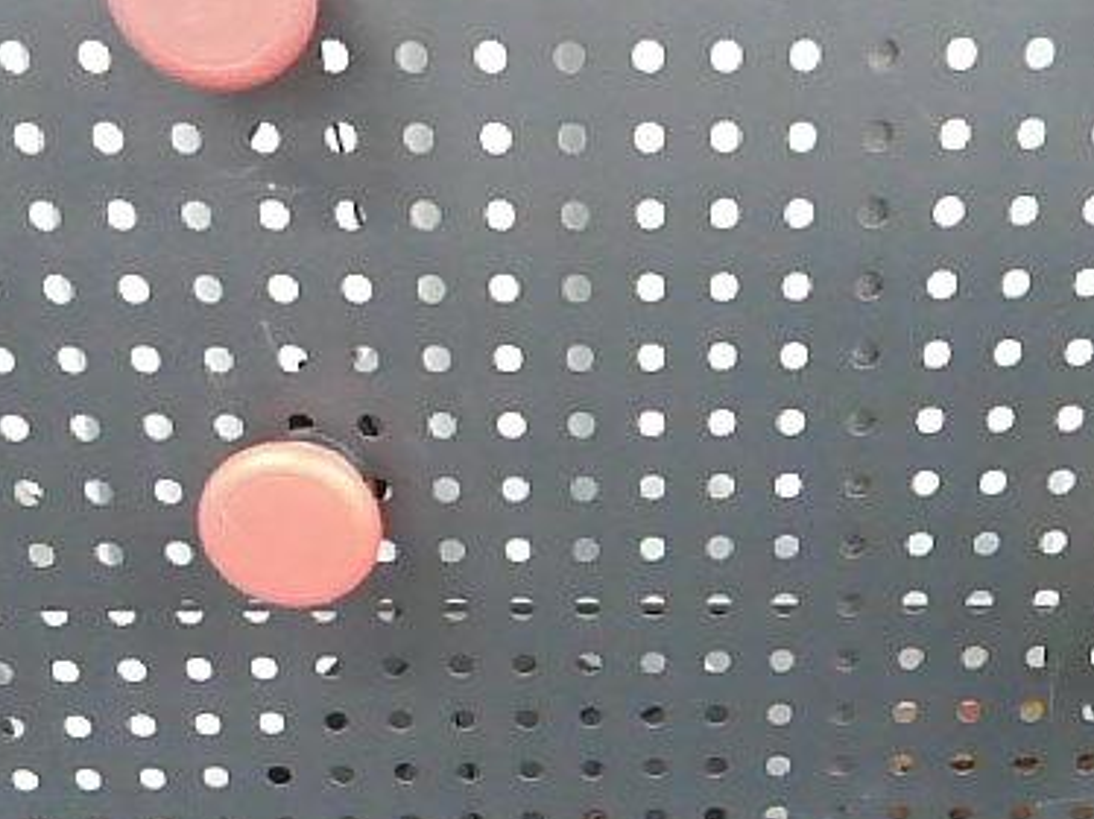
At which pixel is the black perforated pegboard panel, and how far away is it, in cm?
(440, 580), 34.2 cm
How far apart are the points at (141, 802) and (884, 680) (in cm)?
19.2
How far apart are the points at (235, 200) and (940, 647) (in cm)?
19.1
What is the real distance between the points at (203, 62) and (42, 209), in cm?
5.9
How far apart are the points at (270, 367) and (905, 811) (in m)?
0.191
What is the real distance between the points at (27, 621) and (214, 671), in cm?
4.6
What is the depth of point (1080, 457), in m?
0.330
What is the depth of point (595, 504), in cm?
33.6
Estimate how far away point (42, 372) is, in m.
0.319
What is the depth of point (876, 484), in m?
0.333
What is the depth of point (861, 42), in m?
0.292
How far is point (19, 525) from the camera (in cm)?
33.5
